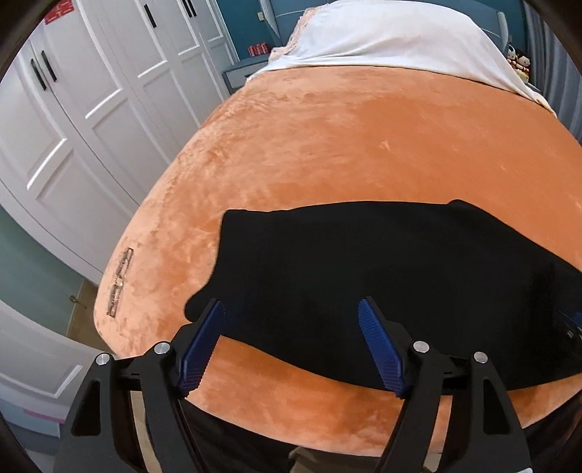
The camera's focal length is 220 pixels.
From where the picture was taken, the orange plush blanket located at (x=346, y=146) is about 395mm away.
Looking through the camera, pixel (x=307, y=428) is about 176mm away.
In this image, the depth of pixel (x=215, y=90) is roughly 1427mm.
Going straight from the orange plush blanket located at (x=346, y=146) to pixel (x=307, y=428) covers 444mm.
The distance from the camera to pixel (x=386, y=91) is 526mm.
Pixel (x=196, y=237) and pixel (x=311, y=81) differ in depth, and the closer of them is pixel (x=196, y=237).
